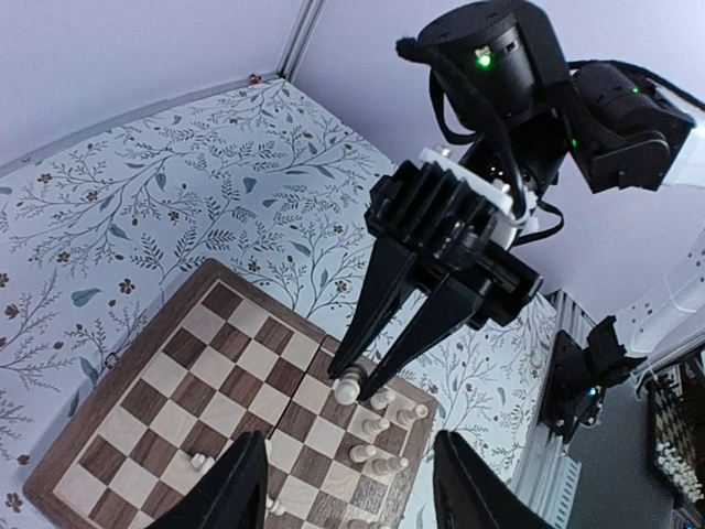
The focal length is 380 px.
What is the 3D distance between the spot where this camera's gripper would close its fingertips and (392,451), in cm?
26.7

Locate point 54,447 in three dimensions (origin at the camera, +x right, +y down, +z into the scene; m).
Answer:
(-0.226, 0.145, 0.201)

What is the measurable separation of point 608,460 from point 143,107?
942 millimetres

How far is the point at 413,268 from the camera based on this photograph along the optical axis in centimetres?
18.5

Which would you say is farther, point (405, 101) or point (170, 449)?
point (405, 101)

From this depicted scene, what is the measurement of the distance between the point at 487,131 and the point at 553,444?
18.45 inches

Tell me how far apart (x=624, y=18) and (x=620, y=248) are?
40.5 cm

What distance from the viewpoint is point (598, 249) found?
60.0cm

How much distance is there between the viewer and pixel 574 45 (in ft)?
1.47

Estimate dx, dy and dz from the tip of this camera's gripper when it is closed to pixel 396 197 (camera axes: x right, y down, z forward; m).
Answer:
(0.023, -0.082, 0.090)

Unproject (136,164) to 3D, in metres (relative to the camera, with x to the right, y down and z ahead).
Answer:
(-0.273, -0.120, 0.417)

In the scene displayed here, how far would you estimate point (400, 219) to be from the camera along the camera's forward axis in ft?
0.59

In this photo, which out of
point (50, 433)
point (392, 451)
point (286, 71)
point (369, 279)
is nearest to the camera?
point (369, 279)

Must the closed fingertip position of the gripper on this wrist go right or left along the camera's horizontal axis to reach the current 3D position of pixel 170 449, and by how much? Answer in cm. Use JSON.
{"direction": "left", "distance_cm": 14.1}

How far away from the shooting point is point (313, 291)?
426 millimetres

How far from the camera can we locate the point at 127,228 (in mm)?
364

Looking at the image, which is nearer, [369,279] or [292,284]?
[369,279]

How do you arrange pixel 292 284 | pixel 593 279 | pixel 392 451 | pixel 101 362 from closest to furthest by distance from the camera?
pixel 101 362 → pixel 392 451 → pixel 292 284 → pixel 593 279

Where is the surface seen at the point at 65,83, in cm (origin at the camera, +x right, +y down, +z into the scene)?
(-36.2, -22.4, 34.8)

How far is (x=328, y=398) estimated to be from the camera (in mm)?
331

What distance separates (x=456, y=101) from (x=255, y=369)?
267 mm

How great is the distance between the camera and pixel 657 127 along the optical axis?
0.15 metres

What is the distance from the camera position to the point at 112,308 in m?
0.31

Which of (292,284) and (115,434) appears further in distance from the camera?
(292,284)

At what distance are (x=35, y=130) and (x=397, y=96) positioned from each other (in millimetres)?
603

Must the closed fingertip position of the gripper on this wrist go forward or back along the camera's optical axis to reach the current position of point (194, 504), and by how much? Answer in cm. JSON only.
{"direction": "back", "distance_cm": 3.6}

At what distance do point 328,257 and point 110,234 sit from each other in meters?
0.26
